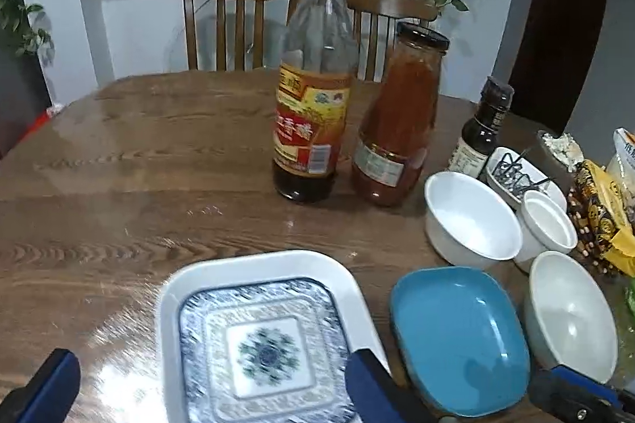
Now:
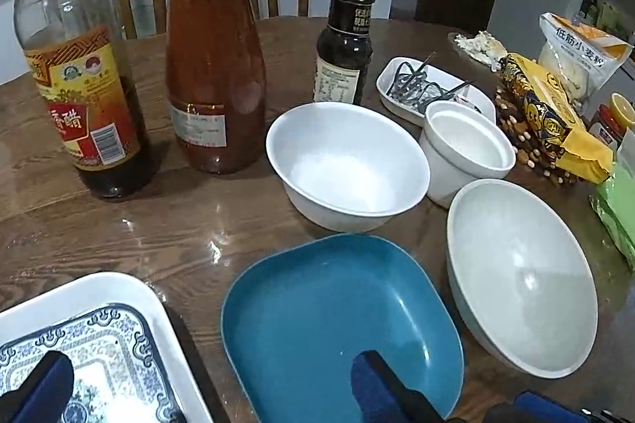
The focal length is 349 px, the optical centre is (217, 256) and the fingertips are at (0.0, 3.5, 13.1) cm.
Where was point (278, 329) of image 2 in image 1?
[420, 322]
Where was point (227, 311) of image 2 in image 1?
[394, 302]
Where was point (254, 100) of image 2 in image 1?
[420, 160]
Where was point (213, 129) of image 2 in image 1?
[392, 172]
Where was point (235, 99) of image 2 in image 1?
[411, 156]
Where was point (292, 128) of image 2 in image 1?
[440, 186]
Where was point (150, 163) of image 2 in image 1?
[331, 183]
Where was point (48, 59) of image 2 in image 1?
[309, 81]
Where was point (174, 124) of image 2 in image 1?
[358, 159]
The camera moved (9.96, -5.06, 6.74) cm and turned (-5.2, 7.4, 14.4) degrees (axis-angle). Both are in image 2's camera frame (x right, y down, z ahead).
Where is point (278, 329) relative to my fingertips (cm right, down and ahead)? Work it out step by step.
Match in image 1: (420, 322)
Lens distortion: too large to triangulate
Estimated depth ~ 19.8 cm
Right of the camera ~ 3.6 cm
Down from the camera ~ 4.2 cm
Offset = (right, down, depth) - fingertips = (3.6, 4.2, 19.8) - (0.0, 3.5, 13.1) = (3.6, 0.7, 6.7) cm
If I closed now, would that point be between the fingertips? no
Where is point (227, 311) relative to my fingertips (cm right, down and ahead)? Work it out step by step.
Match in image 1: (394, 302)
Lens distortion: too large to triangulate
Estimated depth ~ 19.1 cm
Right of the camera = (x - centre x) * depth / focal length = (227 - 217) * 19.1 / 349 = 0.5 cm
Down from the camera = (y - centre y) * depth / focal length = (311 - 256) * 19.1 / 349 = 3.0 cm
Offset = (right, down, depth) - fingertips = (0.5, 3.0, 19.1) - (0.0, 3.5, 13.1) = (0.5, -0.5, 6.0) cm
If I closed now, would that point be between the fingertips? no
